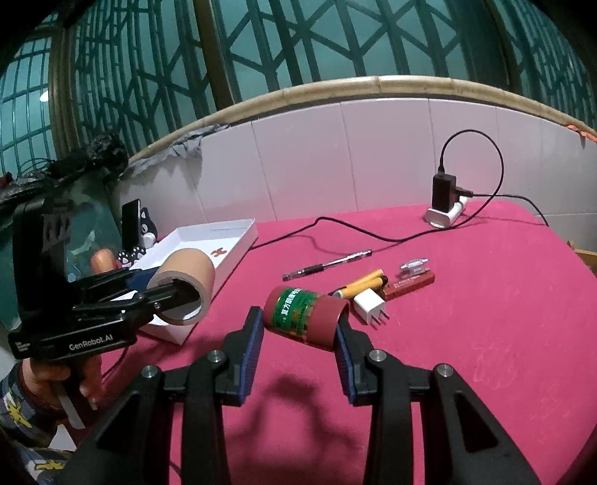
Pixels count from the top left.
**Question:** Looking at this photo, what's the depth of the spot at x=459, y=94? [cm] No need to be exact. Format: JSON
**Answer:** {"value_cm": 35}

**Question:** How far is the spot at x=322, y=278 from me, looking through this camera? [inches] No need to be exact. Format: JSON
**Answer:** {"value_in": 13}

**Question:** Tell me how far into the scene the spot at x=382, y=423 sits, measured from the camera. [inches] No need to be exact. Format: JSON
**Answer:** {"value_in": 2}

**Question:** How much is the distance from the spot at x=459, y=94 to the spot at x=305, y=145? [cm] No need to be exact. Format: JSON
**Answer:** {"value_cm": 41}

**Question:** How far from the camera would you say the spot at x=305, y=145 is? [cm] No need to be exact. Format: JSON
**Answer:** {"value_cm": 46}

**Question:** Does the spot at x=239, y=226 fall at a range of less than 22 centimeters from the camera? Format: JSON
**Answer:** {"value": false}

